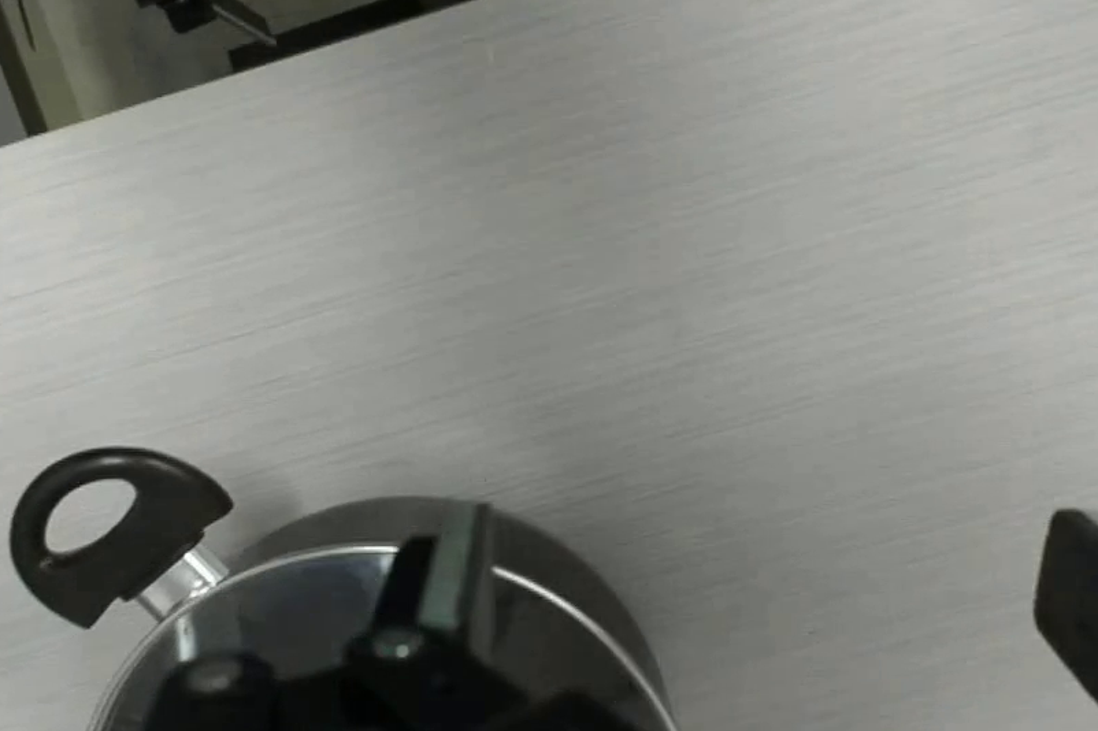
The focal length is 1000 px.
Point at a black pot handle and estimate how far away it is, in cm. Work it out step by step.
Position in the image: (100, 572)
Edges: (28, 586), (176, 459)
Size in pixels = sqrt((176 - 28)^2 + (586 - 459)^2) = 195 px
Actual size: about 7.8 cm
Depth = focal length * actual size / size in pixels = 1000 * 7.8 / 195 = 40.0 cm
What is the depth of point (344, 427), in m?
0.491
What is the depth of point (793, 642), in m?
0.513
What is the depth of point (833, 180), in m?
0.463
